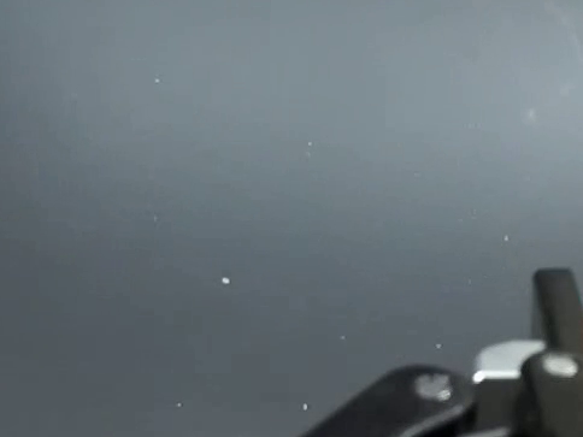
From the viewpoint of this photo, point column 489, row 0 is 464 millimetres away.
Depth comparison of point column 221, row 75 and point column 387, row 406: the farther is point column 221, row 75.
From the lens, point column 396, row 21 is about 434 millimetres away.
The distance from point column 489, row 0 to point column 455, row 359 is 197 millimetres.
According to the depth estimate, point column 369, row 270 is 388 millimetres from the camera.
